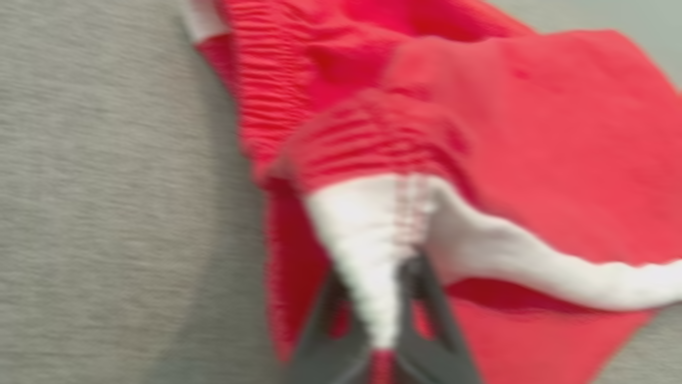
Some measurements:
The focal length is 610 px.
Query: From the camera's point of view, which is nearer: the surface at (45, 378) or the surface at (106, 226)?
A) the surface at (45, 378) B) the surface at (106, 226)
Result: A
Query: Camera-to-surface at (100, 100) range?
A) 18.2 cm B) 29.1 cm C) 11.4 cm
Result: A
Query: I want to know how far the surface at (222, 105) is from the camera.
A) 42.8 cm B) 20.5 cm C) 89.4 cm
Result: B
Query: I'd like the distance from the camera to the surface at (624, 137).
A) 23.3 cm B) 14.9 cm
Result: A
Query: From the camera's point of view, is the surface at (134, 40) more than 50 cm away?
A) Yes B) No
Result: B
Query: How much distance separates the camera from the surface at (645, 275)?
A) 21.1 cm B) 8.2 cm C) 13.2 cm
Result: A
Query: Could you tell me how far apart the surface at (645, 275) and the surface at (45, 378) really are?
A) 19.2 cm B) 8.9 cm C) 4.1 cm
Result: A
